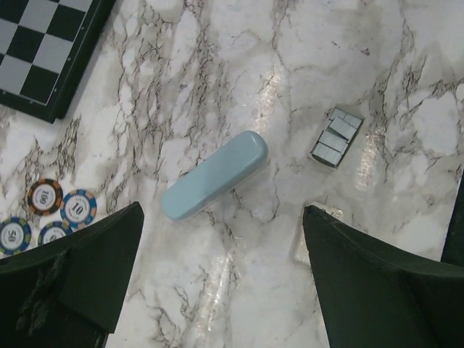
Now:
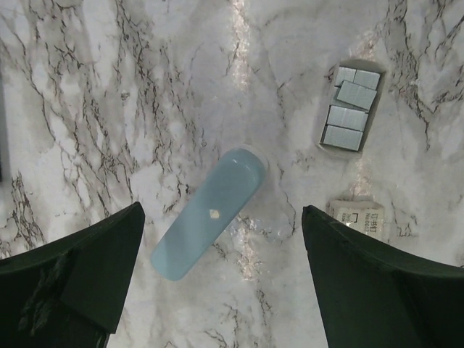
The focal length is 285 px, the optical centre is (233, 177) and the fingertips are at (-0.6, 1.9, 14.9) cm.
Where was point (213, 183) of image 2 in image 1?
[224, 150]
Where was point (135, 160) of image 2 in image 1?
[172, 131]
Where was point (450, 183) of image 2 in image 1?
[397, 212]
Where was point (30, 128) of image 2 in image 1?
[104, 88]
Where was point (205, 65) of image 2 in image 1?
[246, 83]
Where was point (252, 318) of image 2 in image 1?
[218, 285]
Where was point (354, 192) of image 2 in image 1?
[326, 199]
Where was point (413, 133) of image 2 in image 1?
[377, 168]
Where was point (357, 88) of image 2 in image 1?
[344, 123]
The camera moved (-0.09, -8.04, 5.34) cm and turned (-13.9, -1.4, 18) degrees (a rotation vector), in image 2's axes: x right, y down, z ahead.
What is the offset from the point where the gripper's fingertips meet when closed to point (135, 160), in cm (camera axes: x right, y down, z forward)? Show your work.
Same point in image 1: (172, 131)
Lens distortion: small
Without the rotation = (172, 131) rotated by (13.9, 1.4, -18) degrees = (153, 79)
Parallax in y = 79 - 160 = -81 px
Pixels from centre = 79 - 177 = -98 px
Depth = (focal length * move down - pixels from centre * move ahead) / parallax = (285 * (-8.04) - (-98) * 5.34) / (-81) = (-2291.4 - (-523.32)) / (-81) = -1768.08 / (-81) = 21.8 cm
Right of the camera = (x - centre x) * depth / focal length = (135 - 233) * 21.8 / 285 = -7.5 cm
Down from the camera = (y - centre y) * depth / focal length = (160 - 177) * 21.8 / 285 = -1.3 cm
Offset = (right, down, depth) - fingertips = (-7.5, -1.3, 21.8) - (-0.6, 1.9, 14.9) = (-6.9, -3.2, 6.9) cm
Is that point where the fingertips would close? no
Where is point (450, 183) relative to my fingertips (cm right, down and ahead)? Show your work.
Same point in image 1: (397, 212)
Lens distortion: small
Without the rotation = (397, 212) rotated by (13.9, 1.4, -18) degrees = (402, 88)
Parallax in y = 88 - 183 = -95 px
Pixels from centre = 88 - 177 = -89 px
Depth = (focal length * move down - pixels from centre * move ahead) / parallax = (285 * (-8.04) - (-89) * 5.34) / (-95) = (-2291.4 - (-475.26)) / (-95) = -1816.14 / (-95) = 19.1 cm
Right of the camera: about 14.7 cm
Down from the camera: about 0.4 cm
Offset = (right, down, depth) - fingertips = (14.7, 0.4, 19.1) - (-0.6, 1.9, 14.9) = (15.3, -1.5, 4.2) cm
Is that point where the fingertips would close? no
